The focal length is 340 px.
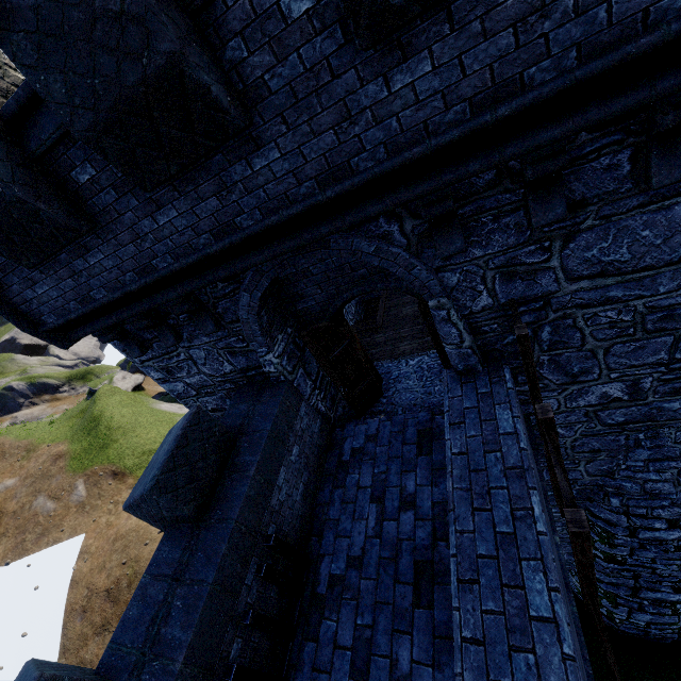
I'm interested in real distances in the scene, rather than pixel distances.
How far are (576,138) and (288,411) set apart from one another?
17.4 feet

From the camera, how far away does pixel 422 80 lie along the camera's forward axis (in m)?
2.72

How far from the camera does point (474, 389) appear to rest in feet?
16.5

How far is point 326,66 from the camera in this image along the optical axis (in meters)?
2.77

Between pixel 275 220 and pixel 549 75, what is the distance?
265cm

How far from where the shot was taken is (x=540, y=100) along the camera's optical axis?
2.63 metres

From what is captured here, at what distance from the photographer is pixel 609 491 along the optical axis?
6.93 m

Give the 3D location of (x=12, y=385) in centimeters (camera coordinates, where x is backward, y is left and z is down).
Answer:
(-3884, 3745, 516)

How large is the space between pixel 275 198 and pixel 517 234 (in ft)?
8.99

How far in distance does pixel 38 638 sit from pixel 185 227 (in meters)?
25.4

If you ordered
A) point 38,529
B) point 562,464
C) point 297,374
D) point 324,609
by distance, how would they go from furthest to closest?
point 38,529 > point 297,374 > point 324,609 > point 562,464

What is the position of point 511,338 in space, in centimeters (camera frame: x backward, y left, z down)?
(-490, -246, -2)

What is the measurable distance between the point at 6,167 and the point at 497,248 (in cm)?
540

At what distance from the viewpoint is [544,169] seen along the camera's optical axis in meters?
3.09

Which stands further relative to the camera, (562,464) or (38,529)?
(38,529)

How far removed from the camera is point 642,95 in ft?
8.50

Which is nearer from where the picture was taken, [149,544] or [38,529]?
[149,544]

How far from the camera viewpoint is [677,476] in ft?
20.1

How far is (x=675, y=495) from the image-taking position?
20.8 feet

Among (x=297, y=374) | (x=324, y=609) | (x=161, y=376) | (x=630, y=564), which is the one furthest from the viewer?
(x=630, y=564)

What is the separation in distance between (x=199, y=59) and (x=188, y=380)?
230 inches

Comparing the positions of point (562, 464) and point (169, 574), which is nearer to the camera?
point (562, 464)

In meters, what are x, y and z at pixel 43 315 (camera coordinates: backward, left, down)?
(-5.76, 5.03, -0.42)
